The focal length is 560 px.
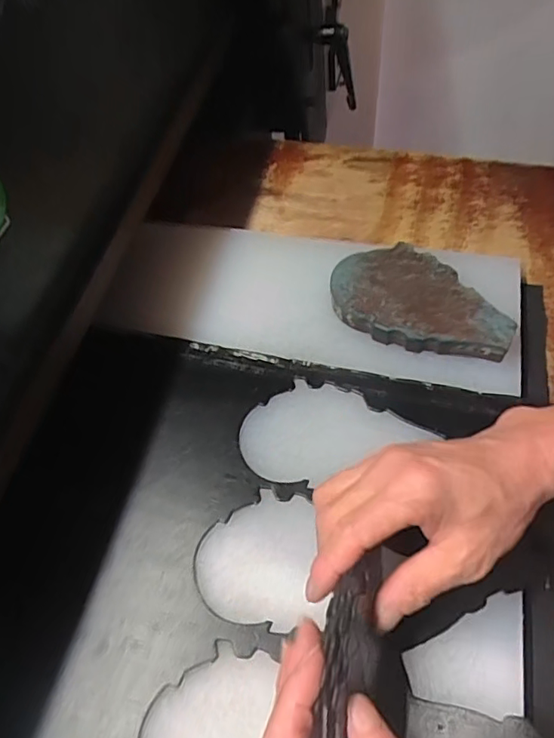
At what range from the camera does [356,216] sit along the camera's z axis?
59.6 cm

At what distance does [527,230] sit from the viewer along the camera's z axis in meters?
0.563

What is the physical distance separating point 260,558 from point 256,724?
0.094 m

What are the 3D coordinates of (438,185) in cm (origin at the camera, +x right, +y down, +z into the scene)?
(17.4, -19.8, 60.4)

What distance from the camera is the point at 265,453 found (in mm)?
415

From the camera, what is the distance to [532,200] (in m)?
0.584

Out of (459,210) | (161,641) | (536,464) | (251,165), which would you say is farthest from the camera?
(251,165)

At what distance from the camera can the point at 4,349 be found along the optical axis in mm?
504

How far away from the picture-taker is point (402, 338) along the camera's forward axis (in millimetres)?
454

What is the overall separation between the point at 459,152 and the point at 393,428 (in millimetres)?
1460

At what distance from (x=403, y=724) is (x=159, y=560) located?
177 millimetres

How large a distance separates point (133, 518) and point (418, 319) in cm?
26.5

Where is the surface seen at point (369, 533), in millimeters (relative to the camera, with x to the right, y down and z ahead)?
(48, 85, 292)

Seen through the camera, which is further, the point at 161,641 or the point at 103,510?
the point at 103,510

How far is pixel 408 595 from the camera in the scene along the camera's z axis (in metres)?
0.303

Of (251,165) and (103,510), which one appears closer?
(103,510)

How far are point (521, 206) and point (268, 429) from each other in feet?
1.223

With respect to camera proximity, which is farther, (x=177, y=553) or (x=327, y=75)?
(x=327, y=75)

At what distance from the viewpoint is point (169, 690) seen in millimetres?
331

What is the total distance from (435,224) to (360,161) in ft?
0.420

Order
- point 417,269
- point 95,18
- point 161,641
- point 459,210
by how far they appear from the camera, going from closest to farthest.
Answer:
1. point 161,641
2. point 417,269
3. point 459,210
4. point 95,18

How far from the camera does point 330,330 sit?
1.570ft

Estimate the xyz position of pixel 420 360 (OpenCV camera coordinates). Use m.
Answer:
(0.116, -0.007, 0.453)
